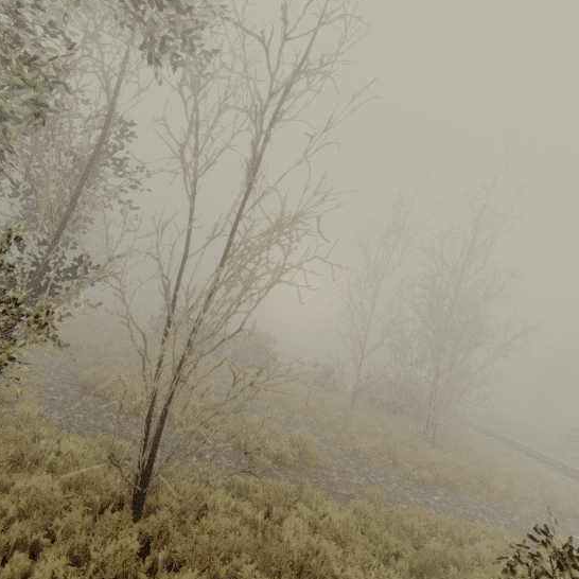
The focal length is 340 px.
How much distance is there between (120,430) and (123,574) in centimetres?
578

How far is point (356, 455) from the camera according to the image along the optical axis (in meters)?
13.9

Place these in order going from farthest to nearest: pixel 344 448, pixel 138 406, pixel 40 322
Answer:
pixel 344 448
pixel 138 406
pixel 40 322

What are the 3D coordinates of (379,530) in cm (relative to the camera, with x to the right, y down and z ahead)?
(202, 538, 766)

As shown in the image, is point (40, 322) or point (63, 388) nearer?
point (40, 322)

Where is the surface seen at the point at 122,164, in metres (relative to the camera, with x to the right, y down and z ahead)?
(-4.95, -3.72, 10.16)

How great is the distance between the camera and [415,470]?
13781 mm

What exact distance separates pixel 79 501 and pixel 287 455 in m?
6.34

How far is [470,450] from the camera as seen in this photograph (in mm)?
18273

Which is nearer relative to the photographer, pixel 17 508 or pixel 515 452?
pixel 17 508

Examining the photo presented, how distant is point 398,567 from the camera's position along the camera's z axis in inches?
257

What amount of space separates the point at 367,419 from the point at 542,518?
897cm

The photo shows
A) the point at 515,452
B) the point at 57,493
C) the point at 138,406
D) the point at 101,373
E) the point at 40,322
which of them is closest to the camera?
the point at 40,322

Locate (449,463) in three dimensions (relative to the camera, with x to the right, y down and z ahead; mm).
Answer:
(7064, 7678, 14960)

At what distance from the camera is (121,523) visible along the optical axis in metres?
5.61

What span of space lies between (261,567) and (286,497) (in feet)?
7.75

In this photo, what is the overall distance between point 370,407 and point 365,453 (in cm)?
950

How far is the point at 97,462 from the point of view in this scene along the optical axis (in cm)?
707

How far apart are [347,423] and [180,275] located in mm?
13929

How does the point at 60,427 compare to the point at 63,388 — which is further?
the point at 63,388

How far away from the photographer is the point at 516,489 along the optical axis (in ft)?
44.8

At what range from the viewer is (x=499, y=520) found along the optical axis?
11161 mm
